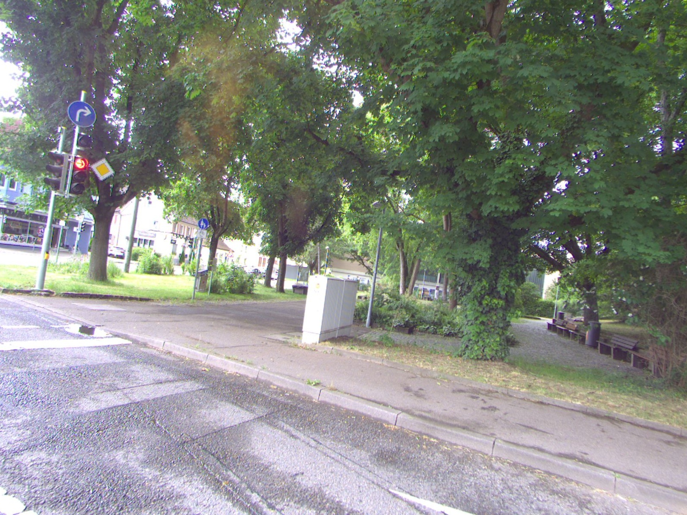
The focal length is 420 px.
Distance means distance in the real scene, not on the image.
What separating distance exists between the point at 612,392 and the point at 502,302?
2357 mm

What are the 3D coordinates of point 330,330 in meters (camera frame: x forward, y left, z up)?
(8.81, 0.27, -1.47)

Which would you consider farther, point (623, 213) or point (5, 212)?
point (5, 212)

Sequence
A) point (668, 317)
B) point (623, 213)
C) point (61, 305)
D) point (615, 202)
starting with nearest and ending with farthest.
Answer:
point (615, 202) → point (623, 213) → point (668, 317) → point (61, 305)

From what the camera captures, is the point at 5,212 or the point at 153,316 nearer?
the point at 153,316

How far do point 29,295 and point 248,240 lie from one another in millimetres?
22479

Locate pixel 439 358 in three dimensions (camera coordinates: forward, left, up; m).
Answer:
(8.50, -1.95, -1.96)

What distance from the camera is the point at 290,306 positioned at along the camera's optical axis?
729 inches

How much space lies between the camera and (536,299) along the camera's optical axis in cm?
4279

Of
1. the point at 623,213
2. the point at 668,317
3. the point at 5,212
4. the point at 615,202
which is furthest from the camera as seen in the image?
the point at 5,212

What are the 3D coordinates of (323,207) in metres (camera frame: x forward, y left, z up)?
(29.06, 1.32, 3.27)

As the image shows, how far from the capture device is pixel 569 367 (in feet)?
32.4

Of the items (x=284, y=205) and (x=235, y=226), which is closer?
(x=284, y=205)

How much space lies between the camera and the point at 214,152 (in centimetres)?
1246

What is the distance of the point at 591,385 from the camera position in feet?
25.9

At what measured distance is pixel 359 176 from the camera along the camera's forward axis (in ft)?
32.1

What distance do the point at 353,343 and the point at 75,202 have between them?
11915 mm

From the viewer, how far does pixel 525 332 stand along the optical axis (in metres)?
21.7

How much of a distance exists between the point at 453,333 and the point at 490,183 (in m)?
9.39

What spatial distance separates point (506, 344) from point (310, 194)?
15.2 metres

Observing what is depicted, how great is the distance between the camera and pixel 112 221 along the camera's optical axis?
15854mm

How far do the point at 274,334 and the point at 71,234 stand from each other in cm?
4463

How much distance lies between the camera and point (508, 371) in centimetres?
778
